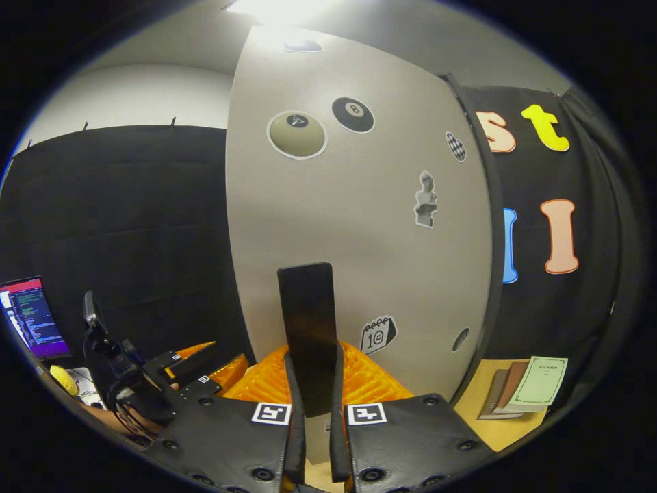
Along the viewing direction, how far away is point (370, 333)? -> Roughly 17.1 centimeters from the viewpoint.
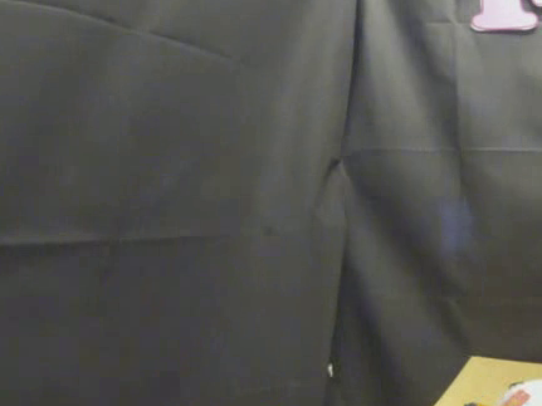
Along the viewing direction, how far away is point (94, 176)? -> Roughly 64.4 centimeters from the viewpoint.
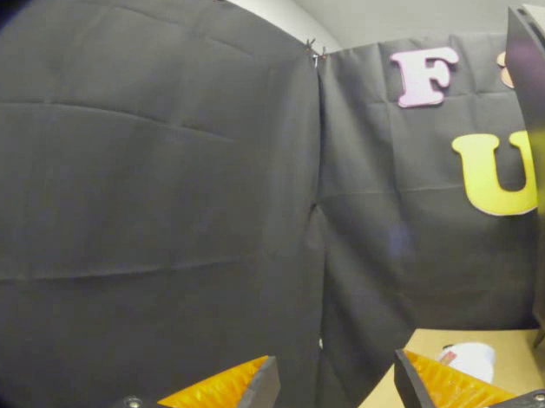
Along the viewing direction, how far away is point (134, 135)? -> Roughly 63.5 centimeters from the viewpoint.
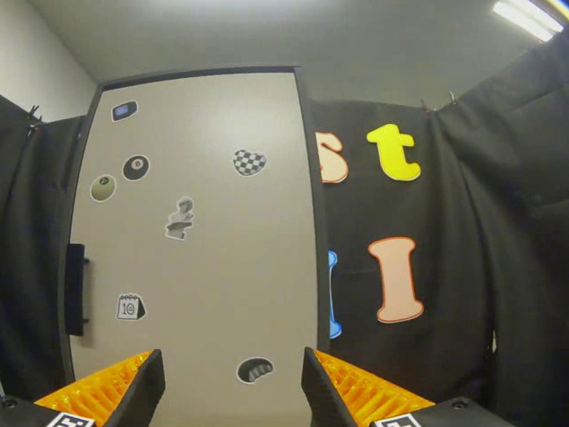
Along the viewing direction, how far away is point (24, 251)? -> Roughly 83.2 centimeters from the viewpoint.
